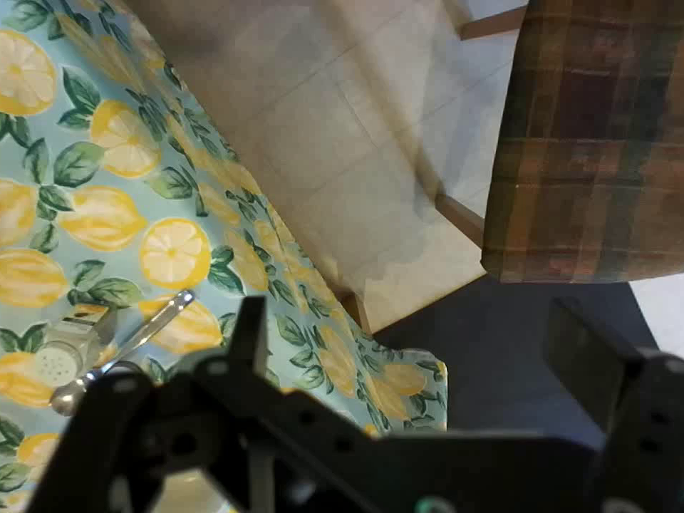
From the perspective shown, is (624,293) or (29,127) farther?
(624,293)

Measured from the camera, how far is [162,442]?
0.109m

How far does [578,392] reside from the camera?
0.145 metres

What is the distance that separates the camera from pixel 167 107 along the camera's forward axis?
2.062 feet

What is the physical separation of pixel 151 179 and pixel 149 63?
0.889 feet

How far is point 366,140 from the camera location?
1.251 meters

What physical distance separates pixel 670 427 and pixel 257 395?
73 millimetres

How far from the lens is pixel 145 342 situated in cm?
55.8

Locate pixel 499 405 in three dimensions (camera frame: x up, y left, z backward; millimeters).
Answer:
(-422, -442, -1507)

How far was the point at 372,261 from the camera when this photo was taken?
135.2cm

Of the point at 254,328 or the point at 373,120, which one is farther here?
the point at 373,120

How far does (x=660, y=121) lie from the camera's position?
817 mm

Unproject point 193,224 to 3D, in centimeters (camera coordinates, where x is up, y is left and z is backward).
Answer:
(3.3, 15.1, -52.2)

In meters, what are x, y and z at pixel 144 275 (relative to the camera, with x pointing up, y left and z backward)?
(-0.020, 0.206, -0.535)

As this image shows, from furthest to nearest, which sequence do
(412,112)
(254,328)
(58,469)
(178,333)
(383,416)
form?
(412,112) → (383,416) → (178,333) → (254,328) → (58,469)

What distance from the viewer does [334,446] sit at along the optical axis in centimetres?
8.6

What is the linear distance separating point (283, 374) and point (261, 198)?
1.053 ft

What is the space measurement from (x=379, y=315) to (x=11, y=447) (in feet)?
3.113

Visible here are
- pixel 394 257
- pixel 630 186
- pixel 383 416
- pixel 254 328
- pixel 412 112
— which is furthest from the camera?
pixel 394 257

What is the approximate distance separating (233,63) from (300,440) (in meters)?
1.204

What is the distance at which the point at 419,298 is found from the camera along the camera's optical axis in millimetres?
1396

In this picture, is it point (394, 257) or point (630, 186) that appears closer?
point (630, 186)

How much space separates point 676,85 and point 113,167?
0.794 m
